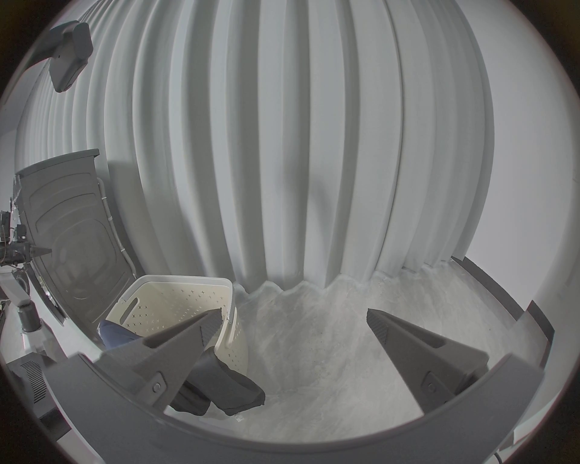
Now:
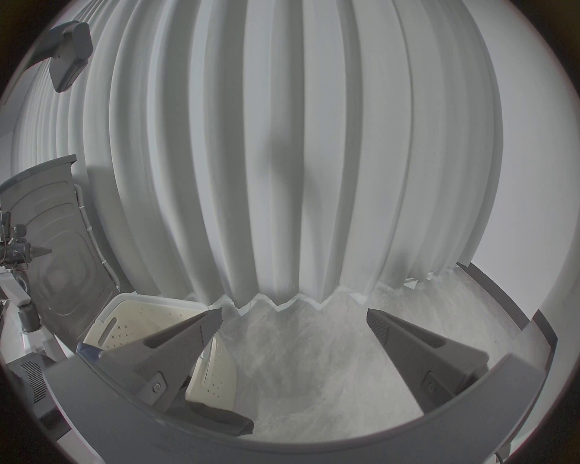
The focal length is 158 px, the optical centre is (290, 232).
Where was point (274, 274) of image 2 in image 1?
[282, 261]
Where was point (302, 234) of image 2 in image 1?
[307, 226]
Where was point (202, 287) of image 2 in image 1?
[216, 275]
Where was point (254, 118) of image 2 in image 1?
[268, 126]
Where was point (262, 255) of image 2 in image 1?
[272, 244]
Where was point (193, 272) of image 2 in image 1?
[209, 260]
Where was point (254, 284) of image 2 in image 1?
[263, 272]
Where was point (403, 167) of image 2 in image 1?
[394, 167]
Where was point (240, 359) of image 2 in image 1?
[251, 338]
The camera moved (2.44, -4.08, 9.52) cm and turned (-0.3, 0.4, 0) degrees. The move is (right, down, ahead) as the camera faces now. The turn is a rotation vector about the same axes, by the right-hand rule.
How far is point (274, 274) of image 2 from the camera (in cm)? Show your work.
Match in image 1: (282, 261)
Lens distortion: small
Without the rotation = (282, 261) rotated by (0.3, -0.4, 0) degrees = (281, 260)
Disparity in y = 260 - 274 = -14 px
Pixels from centre = 260 - 232 = 28 px
Depth = (focal length · move down - pixels from centre · move ahead) / disparity = (158 · (-4.08) - 28 · 9.52) / (-14) = (-644.64 - 266.56) / (-14) = -911.2 / (-14) = 65.1 cm
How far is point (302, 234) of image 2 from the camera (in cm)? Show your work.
Match in image 1: (307, 226)
Lens distortion: small
Without the rotation = (307, 226) rotated by (0.3, -0.4, 0) degrees = (306, 225)
Disparity in y = 225 - 234 = -9 px, too small to triangulate
Depth ≈ 64.5 cm
